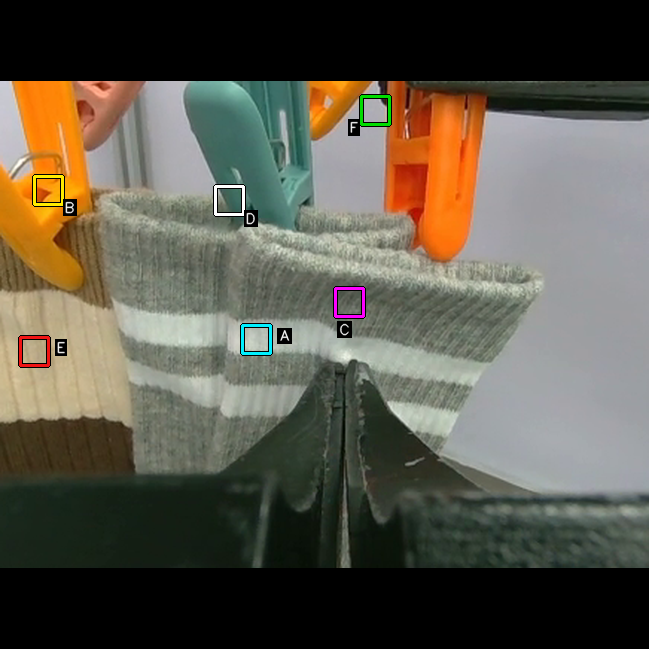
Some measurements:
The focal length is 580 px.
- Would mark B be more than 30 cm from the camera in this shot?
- Nope
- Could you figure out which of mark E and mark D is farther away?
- Mark E
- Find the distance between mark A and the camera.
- 13.7 cm
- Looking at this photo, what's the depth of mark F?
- 53.7 cm
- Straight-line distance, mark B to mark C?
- 7.1 cm
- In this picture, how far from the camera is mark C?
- 13.0 cm
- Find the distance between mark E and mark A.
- 6.6 cm
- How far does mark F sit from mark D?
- 44.9 cm
